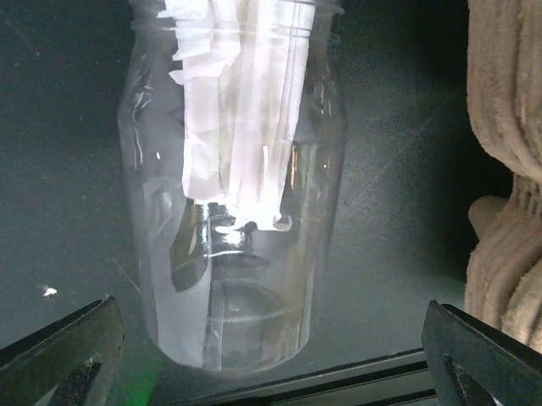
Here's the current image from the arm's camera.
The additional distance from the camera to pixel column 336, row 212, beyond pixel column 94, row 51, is 3 cm.
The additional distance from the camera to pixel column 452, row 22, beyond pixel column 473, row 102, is 3 cm.
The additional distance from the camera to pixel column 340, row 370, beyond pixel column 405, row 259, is 3 cm.
